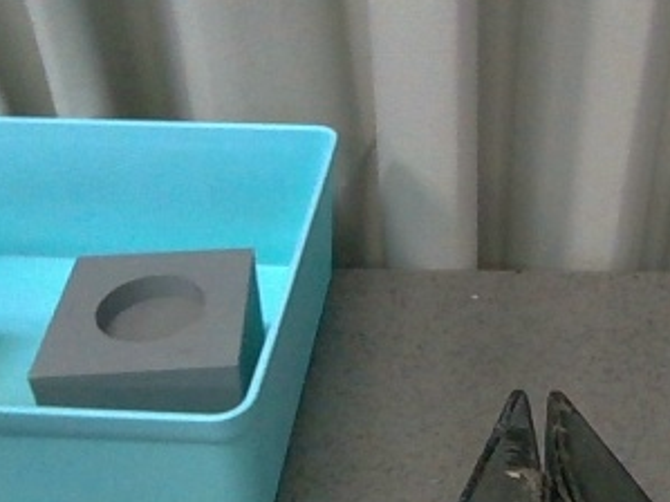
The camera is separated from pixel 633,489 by 80 mm.
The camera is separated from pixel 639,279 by 557 mm.
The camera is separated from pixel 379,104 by 538 mm.
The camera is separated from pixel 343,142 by 578 mm.
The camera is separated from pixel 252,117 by 556 mm.
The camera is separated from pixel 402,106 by 527 mm.
